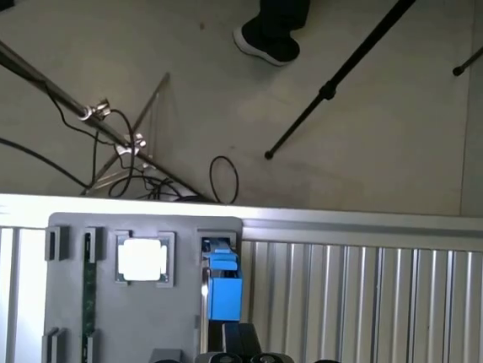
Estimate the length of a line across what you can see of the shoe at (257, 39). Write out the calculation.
True size ≈ 23.9 cm
Endpoints: (236, 28), (294, 58)
Apparent size = √((294 - 236)² + (58 - 28)²) = 65 px
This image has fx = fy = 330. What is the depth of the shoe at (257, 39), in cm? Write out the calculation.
Distance = focal length × true size / apparent size = 330 × 23.9 / 65 = 121.3 cm
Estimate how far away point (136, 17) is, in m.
1.217
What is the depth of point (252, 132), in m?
1.208
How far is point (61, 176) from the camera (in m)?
1.192
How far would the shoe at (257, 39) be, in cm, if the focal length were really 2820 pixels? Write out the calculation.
Distance = focal length × true size / apparent size = 2820 × 23.9 / 65 = 1036.9 cm
